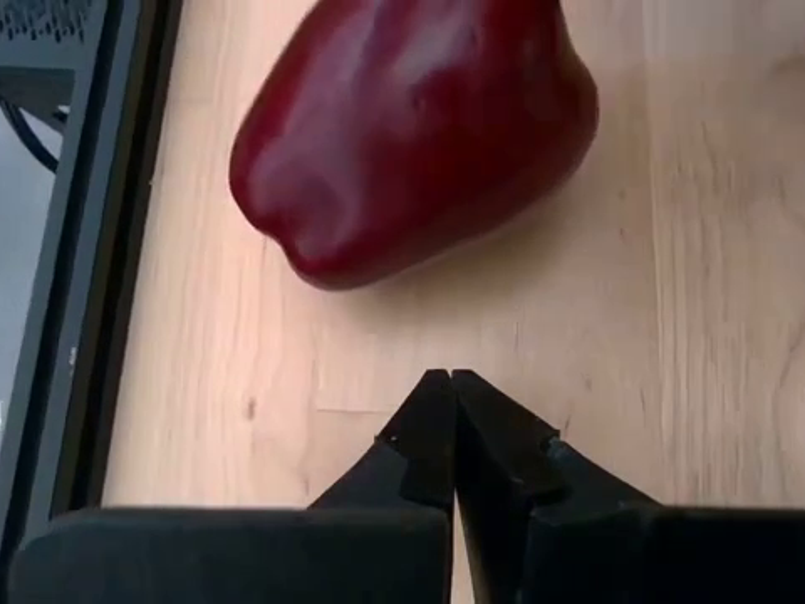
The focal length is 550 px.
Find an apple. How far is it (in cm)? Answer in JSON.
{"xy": [418, 136], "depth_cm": 11.0}
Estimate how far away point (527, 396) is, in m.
0.147
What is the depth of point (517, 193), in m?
0.120
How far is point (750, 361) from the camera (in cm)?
14.0
